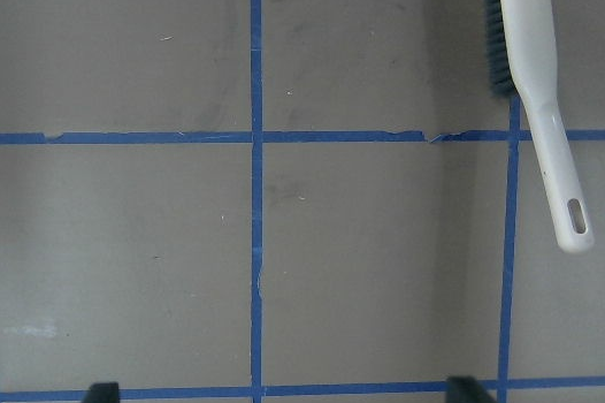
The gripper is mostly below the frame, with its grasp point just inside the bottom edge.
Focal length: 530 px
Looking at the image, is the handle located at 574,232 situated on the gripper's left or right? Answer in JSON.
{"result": "right"}
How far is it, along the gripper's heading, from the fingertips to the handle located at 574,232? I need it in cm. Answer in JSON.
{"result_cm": 25.6}
